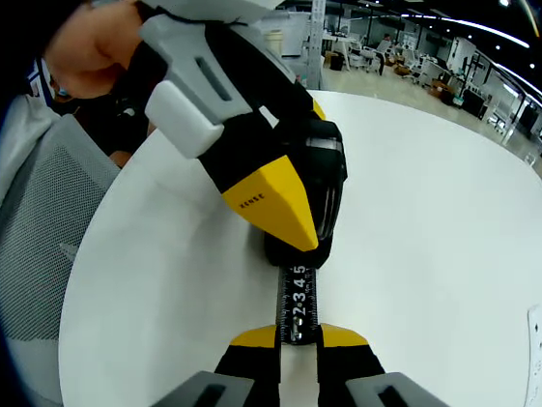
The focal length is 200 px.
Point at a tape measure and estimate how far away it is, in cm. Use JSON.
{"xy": [297, 311], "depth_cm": 11.5}
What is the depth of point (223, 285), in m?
0.140
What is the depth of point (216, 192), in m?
0.188
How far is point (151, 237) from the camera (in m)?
0.157
